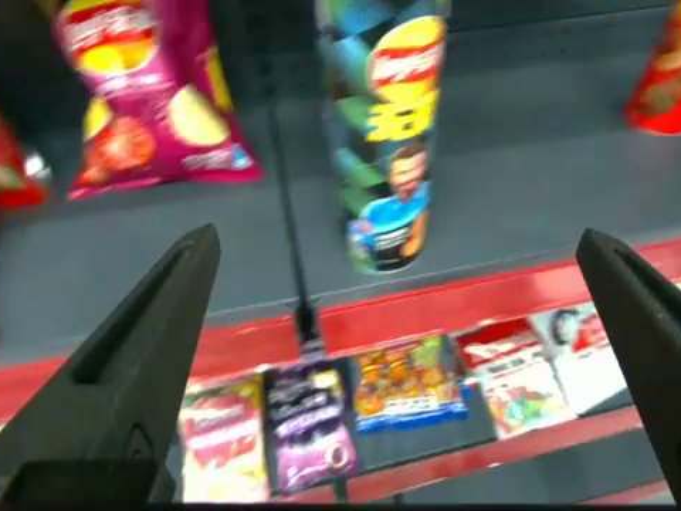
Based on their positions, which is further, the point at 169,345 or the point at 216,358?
the point at 216,358

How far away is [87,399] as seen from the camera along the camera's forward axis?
75 millimetres

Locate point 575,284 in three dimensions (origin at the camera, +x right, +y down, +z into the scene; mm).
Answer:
(183, 23, 349)

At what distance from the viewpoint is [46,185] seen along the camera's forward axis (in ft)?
1.474

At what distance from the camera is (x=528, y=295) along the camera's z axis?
0.347 meters

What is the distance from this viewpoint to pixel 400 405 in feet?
2.178

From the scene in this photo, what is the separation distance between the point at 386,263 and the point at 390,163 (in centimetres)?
8.6

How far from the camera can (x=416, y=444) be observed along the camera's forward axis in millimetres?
651

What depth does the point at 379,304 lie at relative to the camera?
330mm

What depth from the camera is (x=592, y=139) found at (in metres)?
0.445

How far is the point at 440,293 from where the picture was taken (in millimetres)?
333

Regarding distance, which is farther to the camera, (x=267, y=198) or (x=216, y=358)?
(x=267, y=198)

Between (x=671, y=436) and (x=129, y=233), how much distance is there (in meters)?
0.398

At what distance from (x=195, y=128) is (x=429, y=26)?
0.813ft

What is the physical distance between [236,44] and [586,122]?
0.371 meters

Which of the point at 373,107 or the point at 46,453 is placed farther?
the point at 373,107

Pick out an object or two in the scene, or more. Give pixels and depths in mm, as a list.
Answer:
- dark can [389,142]: 262 mm
- shelf [510,277]: 339 mm
- pink chip bag [141,92]: 389 mm

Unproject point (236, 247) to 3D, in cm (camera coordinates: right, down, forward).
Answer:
(-8.1, -0.6, 37.6)
